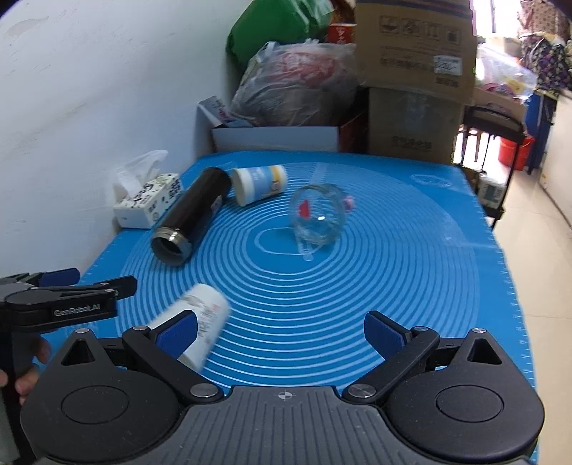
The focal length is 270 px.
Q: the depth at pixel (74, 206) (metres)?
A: About 0.365 metres
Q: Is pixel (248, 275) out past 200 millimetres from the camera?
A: Yes
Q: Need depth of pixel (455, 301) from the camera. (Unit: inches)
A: About 10.9 inches
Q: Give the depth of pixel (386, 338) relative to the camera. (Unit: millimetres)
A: About 109 millimetres
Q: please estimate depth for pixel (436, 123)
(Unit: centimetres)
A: About 53.2 centimetres
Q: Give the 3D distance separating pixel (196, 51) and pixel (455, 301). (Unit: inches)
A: About 32.6 inches
